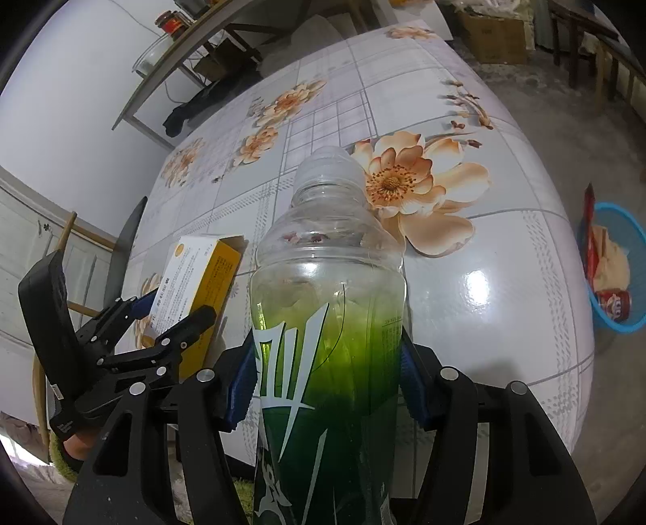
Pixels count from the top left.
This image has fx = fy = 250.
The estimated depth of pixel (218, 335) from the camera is 21.3 cm.
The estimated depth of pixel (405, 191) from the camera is 17.6 cm.
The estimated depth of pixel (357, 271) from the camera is 9.3 cm.
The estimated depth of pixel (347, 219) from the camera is 10.9 cm.
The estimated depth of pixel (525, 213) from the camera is 13.2 cm.
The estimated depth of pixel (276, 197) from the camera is 24.2 cm.
